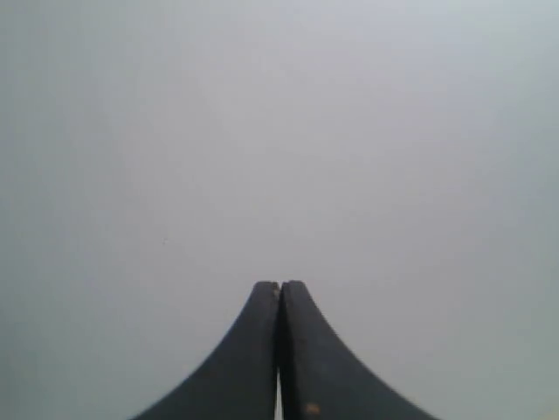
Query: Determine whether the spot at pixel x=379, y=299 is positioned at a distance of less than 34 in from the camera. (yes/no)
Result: Yes.
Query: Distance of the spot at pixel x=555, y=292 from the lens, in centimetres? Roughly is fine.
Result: Roughly 61 cm from the viewpoint.
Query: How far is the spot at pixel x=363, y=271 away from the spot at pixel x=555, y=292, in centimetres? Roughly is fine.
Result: roughly 27 cm
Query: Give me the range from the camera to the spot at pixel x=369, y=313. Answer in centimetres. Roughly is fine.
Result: Somewhere near 64 cm.
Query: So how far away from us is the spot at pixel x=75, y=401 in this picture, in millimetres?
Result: Its depth is about 699 mm.
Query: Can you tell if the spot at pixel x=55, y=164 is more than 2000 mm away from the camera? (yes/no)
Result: No.
